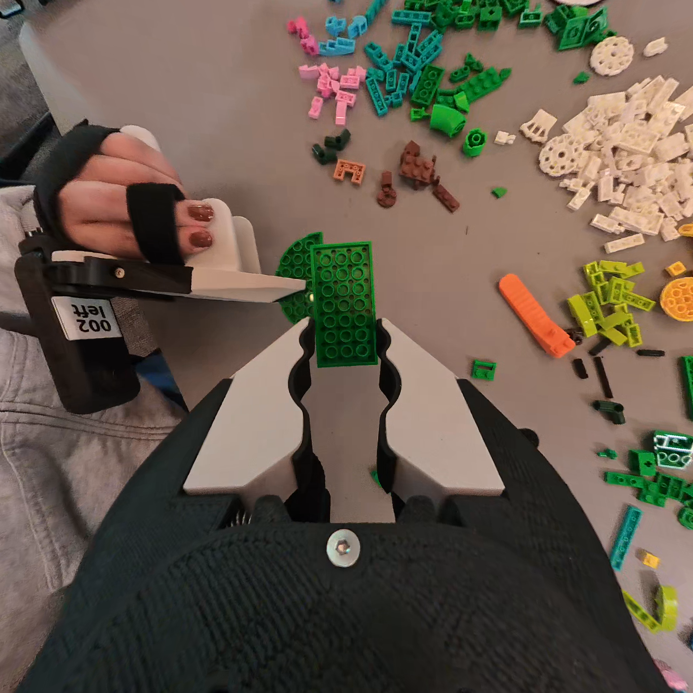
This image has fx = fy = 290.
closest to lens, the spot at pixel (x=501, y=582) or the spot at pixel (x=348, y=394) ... The spot at pixel (x=501, y=582).
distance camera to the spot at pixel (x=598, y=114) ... 8.6 in.
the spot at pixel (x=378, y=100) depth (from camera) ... 9.7 in.
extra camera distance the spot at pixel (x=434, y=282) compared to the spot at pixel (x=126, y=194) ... 3.4 in.
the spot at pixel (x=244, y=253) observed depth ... 8.0 in.
